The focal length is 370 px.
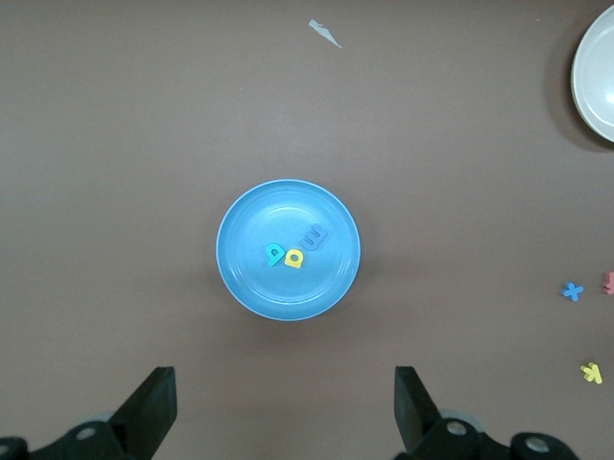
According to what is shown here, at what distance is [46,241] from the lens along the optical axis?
1.715 feet

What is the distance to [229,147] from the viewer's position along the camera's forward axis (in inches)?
20.30

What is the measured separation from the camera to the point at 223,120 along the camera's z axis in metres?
0.511

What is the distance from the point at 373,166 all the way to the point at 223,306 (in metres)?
0.296

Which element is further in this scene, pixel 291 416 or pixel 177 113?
pixel 291 416

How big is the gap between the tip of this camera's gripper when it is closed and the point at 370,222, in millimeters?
390

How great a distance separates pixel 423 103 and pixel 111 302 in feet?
1.730

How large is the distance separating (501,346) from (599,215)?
0.241 m

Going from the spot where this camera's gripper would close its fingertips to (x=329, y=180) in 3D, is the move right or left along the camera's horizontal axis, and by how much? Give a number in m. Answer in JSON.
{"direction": "right", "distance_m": 0.038}

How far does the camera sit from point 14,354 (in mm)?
540

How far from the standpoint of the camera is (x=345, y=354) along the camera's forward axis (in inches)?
21.86

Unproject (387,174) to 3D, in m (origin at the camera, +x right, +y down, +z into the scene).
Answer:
(0.109, -0.084, 0.527)

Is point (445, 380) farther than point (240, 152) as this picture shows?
Yes

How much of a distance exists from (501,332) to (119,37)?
68.6 centimetres

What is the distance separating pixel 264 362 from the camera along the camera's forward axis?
0.553 meters

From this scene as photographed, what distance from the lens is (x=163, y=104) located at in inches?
19.92

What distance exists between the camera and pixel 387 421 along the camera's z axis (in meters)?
0.570

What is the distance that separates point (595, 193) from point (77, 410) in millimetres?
833

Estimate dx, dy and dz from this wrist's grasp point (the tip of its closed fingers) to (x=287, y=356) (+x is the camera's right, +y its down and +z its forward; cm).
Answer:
(-2.3, 11.9, 38.9)

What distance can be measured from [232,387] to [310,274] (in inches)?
8.28

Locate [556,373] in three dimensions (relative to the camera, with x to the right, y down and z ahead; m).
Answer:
(0.382, 0.215, 0.569)

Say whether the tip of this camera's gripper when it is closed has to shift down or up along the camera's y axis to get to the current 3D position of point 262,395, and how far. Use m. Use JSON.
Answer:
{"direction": "down", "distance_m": 0.181}

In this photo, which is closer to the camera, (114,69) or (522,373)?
(114,69)

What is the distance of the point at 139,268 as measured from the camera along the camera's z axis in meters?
0.531

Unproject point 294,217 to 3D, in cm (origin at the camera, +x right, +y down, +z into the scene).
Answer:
(-2.2, -2.4, 52.2)
